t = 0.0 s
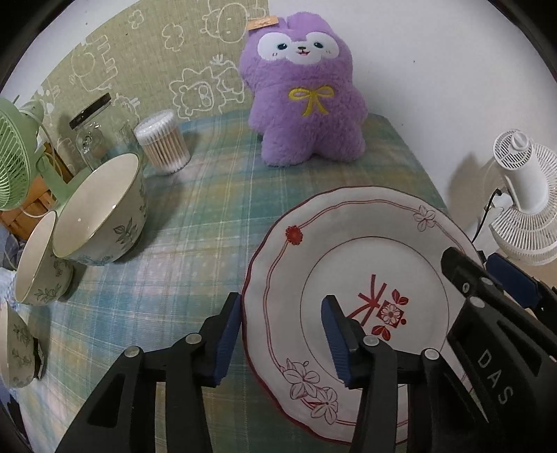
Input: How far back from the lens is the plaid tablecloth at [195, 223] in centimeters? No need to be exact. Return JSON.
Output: {"result_cm": 19}
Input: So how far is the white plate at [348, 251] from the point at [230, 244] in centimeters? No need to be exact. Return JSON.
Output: {"result_cm": 10}
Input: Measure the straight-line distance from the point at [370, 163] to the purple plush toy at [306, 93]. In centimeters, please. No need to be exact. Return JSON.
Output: {"result_cm": 11}
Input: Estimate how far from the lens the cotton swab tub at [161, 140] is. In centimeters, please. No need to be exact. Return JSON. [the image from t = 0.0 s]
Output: {"result_cm": 20}
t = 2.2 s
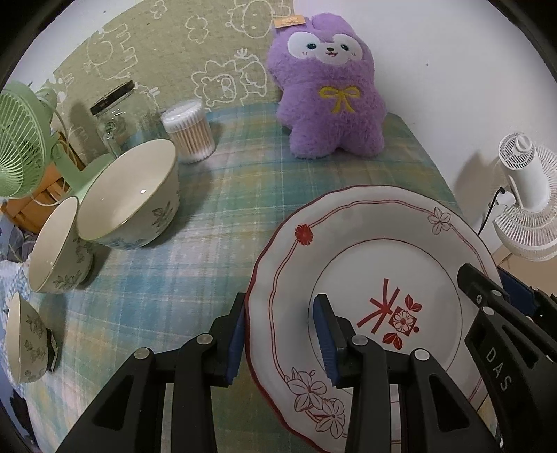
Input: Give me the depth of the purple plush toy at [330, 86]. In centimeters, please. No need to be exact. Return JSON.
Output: {"result_cm": 18}
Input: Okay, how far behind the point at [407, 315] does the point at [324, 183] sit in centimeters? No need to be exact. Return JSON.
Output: {"result_cm": 10}
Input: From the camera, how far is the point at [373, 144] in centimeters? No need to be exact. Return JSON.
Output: {"result_cm": 21}
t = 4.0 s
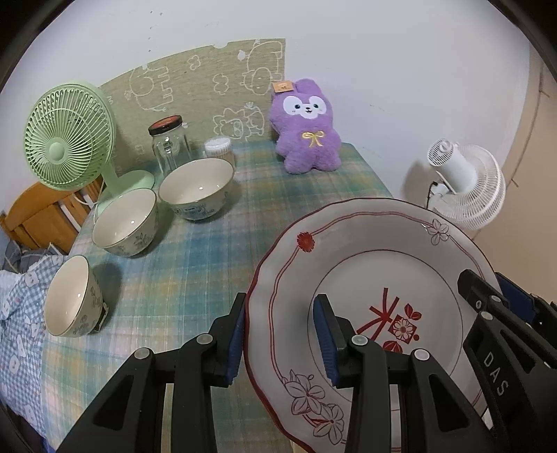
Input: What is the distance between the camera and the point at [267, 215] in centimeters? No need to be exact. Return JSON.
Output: {"result_cm": 34}
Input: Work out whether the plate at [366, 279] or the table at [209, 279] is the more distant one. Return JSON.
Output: {"result": "table"}
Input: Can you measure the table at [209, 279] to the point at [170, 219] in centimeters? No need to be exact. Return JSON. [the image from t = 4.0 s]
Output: {"result_cm": 16}
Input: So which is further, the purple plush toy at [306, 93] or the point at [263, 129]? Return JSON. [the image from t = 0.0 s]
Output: {"result": "point at [263, 129]"}
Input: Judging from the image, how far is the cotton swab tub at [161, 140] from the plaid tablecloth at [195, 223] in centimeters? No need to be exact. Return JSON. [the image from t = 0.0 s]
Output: {"result_cm": 12}
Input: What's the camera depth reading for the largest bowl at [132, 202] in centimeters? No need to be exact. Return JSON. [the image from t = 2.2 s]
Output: {"result_cm": 19}
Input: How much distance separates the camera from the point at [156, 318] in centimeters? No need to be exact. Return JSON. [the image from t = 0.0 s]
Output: {"result_cm": 15}
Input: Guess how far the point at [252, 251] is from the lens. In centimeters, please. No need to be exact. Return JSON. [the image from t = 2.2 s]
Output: {"result_cm": 18}
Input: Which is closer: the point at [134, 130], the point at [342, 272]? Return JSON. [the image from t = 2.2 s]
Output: {"result": "point at [342, 272]"}
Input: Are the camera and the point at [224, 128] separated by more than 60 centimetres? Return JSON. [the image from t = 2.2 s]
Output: {"result": false}
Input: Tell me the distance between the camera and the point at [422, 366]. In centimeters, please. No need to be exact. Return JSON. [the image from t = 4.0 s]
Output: {"result_cm": 6}
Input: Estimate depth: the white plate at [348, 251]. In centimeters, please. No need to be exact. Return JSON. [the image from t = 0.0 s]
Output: {"result_cm": 15}
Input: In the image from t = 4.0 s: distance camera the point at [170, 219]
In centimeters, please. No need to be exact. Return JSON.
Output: {"result_cm": 35}
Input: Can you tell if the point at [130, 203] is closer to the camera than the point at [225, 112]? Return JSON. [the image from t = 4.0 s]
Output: {"result": true}
